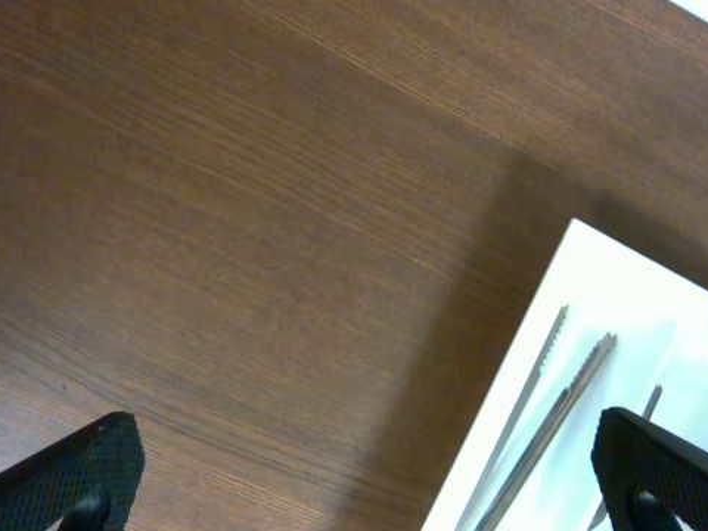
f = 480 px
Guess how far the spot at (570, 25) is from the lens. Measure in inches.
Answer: Approx. 13.0 inches.
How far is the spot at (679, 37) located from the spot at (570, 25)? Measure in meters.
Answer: Approx. 0.084 meters.
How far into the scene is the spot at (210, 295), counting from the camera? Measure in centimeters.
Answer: Approx. 31.6 centimeters.
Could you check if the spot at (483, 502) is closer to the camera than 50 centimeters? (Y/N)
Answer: Y.
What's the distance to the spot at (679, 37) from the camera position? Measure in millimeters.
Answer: Approx. 337 millimeters.
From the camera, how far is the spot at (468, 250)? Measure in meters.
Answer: Approx. 0.327 meters.
